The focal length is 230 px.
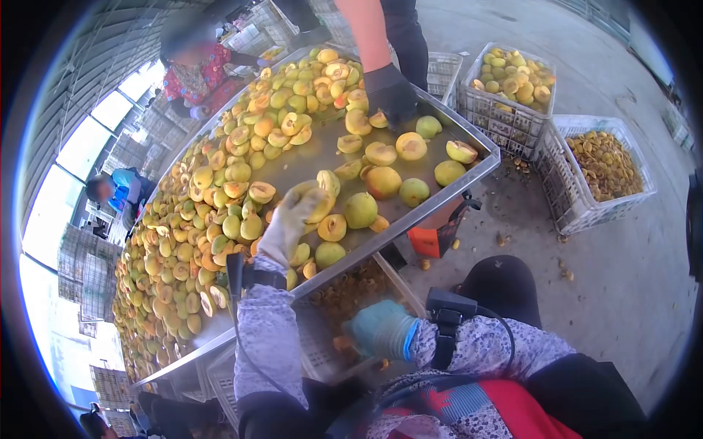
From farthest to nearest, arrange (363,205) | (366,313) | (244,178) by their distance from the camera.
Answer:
(244,178)
(363,205)
(366,313)

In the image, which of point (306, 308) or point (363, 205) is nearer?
point (363, 205)

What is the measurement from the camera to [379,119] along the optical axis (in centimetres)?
47.3

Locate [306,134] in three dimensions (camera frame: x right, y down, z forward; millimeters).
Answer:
(-147, -244, 548)

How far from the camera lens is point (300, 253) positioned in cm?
41.4

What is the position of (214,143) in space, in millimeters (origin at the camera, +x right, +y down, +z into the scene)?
(-693, -391, 838)

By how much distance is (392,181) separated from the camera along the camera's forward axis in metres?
0.42

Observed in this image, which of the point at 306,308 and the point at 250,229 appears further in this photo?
the point at 306,308

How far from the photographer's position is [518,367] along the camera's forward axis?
0.637ft

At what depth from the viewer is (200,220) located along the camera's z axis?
0.58 meters

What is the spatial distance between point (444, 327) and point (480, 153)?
33.1cm

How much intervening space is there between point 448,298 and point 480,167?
228 mm

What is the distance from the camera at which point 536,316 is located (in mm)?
262

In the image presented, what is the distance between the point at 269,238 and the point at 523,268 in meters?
0.41

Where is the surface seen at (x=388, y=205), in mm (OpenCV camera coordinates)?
(51, -41, 432)

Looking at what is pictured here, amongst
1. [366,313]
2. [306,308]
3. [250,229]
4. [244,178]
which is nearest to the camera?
[366,313]

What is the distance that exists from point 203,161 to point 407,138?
3.067 ft

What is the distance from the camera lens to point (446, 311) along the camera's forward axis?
261 millimetres

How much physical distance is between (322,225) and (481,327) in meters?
0.33

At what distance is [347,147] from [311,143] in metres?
0.18

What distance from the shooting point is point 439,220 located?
0.74 meters

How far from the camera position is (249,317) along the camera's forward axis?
27.2 cm
